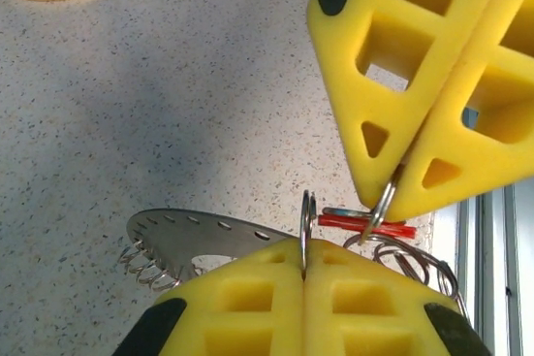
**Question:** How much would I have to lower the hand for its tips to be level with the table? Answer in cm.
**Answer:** 18.5 centimetres

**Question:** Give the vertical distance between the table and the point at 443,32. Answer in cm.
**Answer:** 24.4 centimetres

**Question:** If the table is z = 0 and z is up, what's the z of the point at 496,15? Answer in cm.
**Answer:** 24.7 centimetres

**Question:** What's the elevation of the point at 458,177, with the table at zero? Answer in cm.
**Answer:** 22.7 centimetres

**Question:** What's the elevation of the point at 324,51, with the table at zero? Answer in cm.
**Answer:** 23.6 centimetres

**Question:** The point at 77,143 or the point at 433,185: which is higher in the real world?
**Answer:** the point at 433,185

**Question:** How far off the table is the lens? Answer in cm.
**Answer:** 28.2 centimetres

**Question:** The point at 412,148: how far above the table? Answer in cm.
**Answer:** 22.8 centimetres

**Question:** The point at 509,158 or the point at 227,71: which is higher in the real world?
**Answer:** the point at 509,158

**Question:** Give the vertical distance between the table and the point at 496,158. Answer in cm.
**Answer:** 23.2 centimetres

